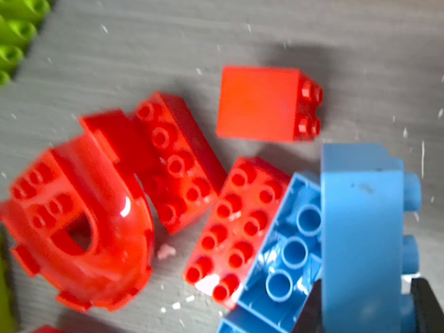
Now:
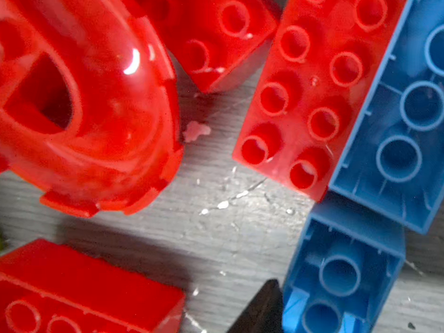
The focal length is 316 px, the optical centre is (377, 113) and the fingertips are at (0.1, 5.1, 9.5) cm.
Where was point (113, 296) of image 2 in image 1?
out of view
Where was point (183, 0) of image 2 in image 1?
[165, 181]
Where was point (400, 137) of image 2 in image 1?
[280, 271]
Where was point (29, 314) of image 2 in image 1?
out of view
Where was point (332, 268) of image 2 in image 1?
out of view
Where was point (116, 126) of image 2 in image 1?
[115, 251]
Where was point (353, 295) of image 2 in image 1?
out of view
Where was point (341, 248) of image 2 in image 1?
out of view
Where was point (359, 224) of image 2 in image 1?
[254, 328]
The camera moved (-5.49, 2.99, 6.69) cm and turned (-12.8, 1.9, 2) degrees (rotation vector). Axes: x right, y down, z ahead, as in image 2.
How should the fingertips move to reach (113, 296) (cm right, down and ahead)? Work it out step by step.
In image 1: out of view, so can't triangulate
Depth ≈ 11.5 cm
Right of the camera ≈ -9.6 cm
Down from the camera ≈ 6.2 cm
From the fingertips = (right, down, depth) - fingertips = (-9.6, 6.2, 11.5) - (0.1, 5.1, 9.5) = (-9.7, 1.1, 2.0) cm
Would the fingertips close on that exact spot? no
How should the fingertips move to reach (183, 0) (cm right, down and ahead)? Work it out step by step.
In image 1: (165, 181)
Lens distortion: small, but non-square pixels can throw off triangulation
Depth ≈ 9.2 cm
Right of the camera ≈ -5.7 cm
Down from the camera ≈ -3.1 cm
From the fingertips = (right, down, depth) - fingertips = (-5.7, -3.1, 9.2) - (0.1, 5.1, 9.5) = (-5.8, -8.2, -0.3) cm
Would the fingertips close on that exact spot? no
